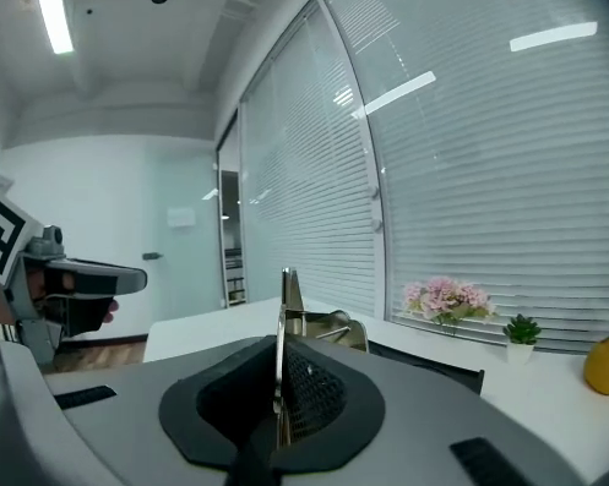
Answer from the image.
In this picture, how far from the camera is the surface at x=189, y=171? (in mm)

1898 millimetres

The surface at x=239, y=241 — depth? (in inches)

87.0 inches

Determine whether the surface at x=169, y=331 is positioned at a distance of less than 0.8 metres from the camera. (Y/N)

Y

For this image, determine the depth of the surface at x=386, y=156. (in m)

0.499 metres

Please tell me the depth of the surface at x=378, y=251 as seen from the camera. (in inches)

20.8 inches

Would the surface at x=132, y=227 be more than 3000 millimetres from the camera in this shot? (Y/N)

N

